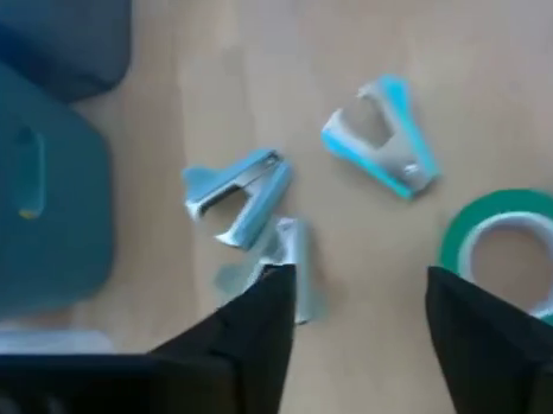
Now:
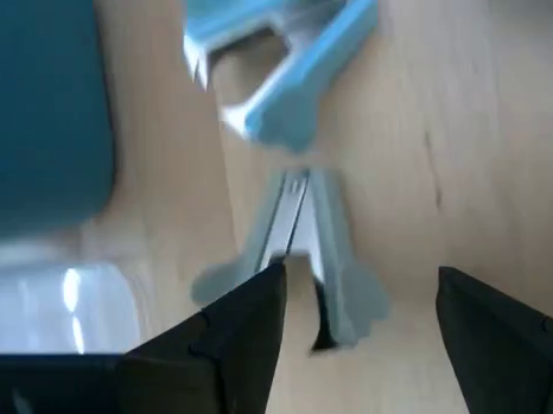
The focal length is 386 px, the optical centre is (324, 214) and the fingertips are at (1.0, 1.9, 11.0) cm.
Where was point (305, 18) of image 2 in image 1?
[258, 178]
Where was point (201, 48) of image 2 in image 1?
[196, 206]
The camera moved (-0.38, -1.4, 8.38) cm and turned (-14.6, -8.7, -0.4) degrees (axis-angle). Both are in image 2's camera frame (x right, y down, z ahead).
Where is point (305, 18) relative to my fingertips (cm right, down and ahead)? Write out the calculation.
In image 1: (258, 178)
Lens distortion: small
Without the rotation = (258, 178) rotated by (14.6, 8.7, 0.4) degrees = (316, 75)
Parallax in y = 75 - 18 = 57 px
Pixels from centre = 75 - 214 = -139 px
Depth = (focal length * move down - pixels from centre * move ahead) / parallax = (386 * (-1.4) - (-139) * 8.38) / 57 = (-540.4 - (-1164.82)) / 57 = 624.42 / 57 = 11.0 cm
Right of the camera = (x - centre x) * depth / focal length = (305 - 324) * 11.0 / 386 = -0.5 cm
Down from the camera = (y - centre y) * depth / focal length = (18 - 214) * 11.0 / 386 = -5.6 cm
Offset = (right, down, depth) - fingertips = (-0.5, -5.6, 11.0) - (1.0, 1.9, 11.0) = (-1.5, -7.5, 0.0) cm
Between the fingers? no
